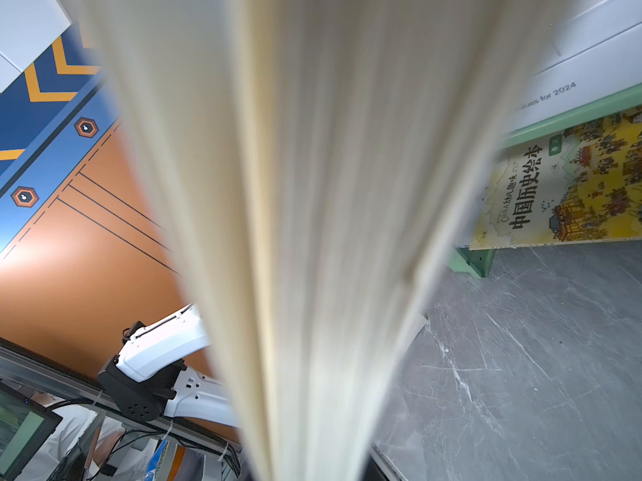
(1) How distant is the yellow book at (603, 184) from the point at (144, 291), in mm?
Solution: 896 millimetres.
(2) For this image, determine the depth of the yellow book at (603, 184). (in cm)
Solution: 31.9 centimetres.
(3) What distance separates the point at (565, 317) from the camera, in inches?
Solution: 15.5 inches.
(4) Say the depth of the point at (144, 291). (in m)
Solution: 0.698 metres.
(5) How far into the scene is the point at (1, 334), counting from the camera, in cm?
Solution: 58.2 centimetres.
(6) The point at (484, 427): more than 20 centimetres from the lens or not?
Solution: Yes.
